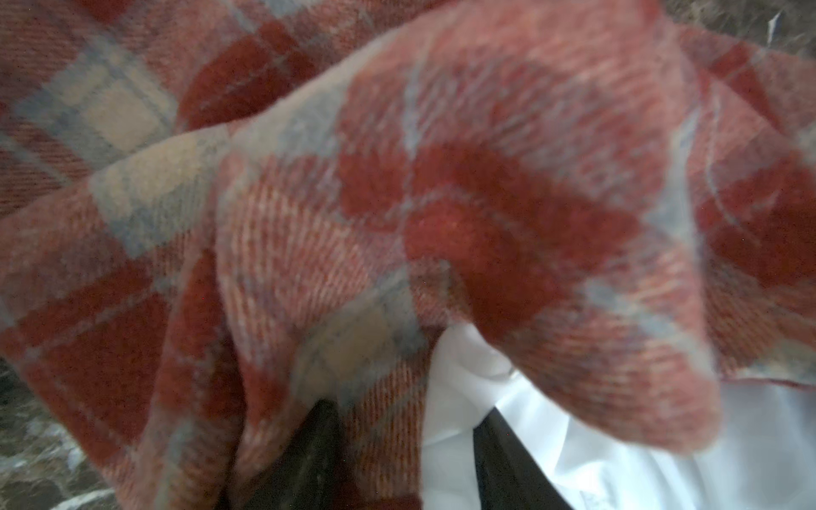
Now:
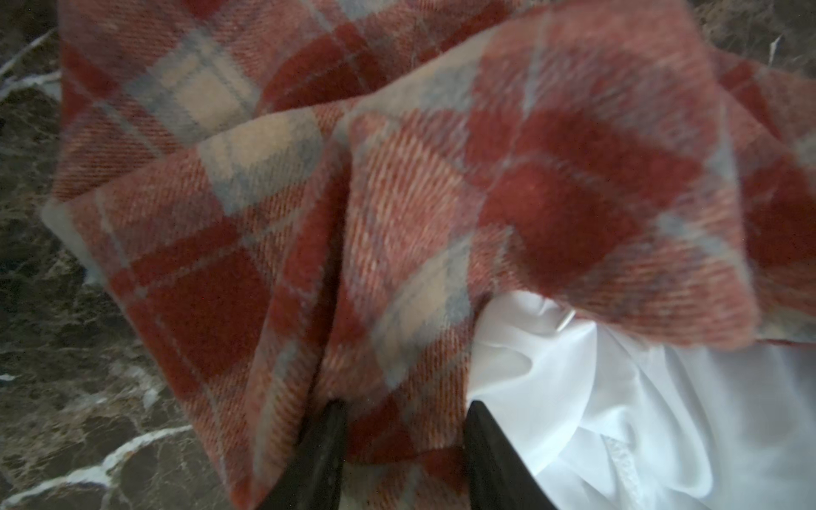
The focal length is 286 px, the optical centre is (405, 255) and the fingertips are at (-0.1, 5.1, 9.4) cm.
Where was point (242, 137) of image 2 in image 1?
[142, 166]
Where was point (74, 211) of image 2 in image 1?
out of view
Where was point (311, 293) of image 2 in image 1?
[206, 360]
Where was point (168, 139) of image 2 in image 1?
[78, 165]
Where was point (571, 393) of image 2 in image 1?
[538, 443]
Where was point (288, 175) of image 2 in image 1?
[199, 208]
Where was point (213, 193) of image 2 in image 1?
[111, 234]
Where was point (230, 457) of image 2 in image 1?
out of view
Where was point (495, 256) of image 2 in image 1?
[440, 288]
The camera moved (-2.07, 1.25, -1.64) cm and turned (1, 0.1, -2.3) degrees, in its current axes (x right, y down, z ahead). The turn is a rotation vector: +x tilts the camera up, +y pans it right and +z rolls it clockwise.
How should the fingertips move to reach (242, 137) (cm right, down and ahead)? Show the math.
Match in image 1: (142, 166)
Lens distortion: small
Without the rotation = (142, 166) rotated by (-1, -0.1, 2.3) degrees = (146, 161)
Parallax in x = 146 - 242 = -96 px
Pixels from centre = 146 - 405 = -259 px
Depth = (focal length · move right - pixels from centre · move ahead) / parallax = (286 · (-2.07) - (-259) · (-1.64)) / (-96) = (-592.02 - 424.76) / (-96) = -1016.78 / (-96) = 10.6 cm
Right of the camera ≈ -6.0 cm
Down from the camera ≈ -4.1 cm
From the fingertips = (right, down, depth) - fingertips = (-6.0, -4.1, 10.6) - (-0.1, 5.1, 9.4) = (-5.9, -9.2, 1.2) cm
Would closing now pinch that exact spot? no
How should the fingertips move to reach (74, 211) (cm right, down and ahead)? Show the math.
Match in image 1: out of view, so can't triangulate
Depth ≈ 10.5 cm
Right of the camera = (x - centre x) · depth / focal length = (74 - 405) · 10.5 / 286 = -12.2 cm
Down from the camera = (y - centre y) · depth / focal length = (211 - 255) · 10.5 / 286 = -1.6 cm
From the fingertips = (right, down, depth) - fingertips = (-12.2, -1.6, 10.5) - (-0.1, 5.1, 9.4) = (-12.1, -6.7, 1.1) cm
Would closing now pinch that exact spot? no
